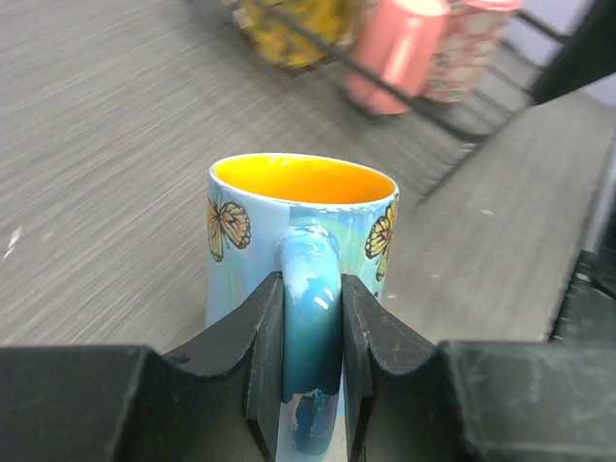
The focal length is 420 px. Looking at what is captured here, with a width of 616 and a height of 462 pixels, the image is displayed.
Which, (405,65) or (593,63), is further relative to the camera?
(405,65)

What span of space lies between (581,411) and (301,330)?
9.3cm

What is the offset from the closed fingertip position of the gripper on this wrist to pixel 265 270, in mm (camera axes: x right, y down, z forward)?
(-16, -4, 5)

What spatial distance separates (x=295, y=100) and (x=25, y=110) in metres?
0.258

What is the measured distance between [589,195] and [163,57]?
0.512 metres

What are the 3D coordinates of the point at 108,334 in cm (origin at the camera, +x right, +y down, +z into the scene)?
(-13.6, 7.0, 28.5)

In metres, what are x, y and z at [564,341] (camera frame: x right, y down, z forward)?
(0.224, 0.096, 0.355)

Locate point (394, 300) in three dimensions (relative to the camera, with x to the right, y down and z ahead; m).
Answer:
(0.072, 0.058, 0.345)

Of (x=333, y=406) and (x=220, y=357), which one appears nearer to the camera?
(x=220, y=357)

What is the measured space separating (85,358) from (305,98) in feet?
1.515

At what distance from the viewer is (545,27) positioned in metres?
0.445

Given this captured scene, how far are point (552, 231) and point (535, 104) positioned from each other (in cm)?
23.9

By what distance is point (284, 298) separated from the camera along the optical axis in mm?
126

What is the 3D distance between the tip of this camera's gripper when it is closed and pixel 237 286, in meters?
0.032

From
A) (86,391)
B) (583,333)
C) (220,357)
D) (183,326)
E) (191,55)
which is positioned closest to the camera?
(86,391)

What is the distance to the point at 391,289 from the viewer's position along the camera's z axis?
35.1cm

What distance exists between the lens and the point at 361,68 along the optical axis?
0.331 m

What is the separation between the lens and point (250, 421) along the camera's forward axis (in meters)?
0.077

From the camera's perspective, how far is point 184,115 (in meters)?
0.415

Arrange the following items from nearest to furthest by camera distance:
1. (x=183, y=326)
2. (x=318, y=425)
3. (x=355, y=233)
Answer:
(x=318, y=425), (x=355, y=233), (x=183, y=326)

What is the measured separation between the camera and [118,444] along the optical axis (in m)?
0.034

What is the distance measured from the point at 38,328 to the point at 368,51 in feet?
1.185

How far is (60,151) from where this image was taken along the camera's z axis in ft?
1.182

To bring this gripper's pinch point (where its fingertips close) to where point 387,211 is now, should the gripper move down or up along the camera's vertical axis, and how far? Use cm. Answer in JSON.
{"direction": "up", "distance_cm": 2.6}

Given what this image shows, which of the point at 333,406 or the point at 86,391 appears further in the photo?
the point at 333,406

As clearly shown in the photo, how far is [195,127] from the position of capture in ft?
1.342

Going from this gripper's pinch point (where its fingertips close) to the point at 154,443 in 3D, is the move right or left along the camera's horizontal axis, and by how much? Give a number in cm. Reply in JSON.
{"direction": "left", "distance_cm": 1.6}
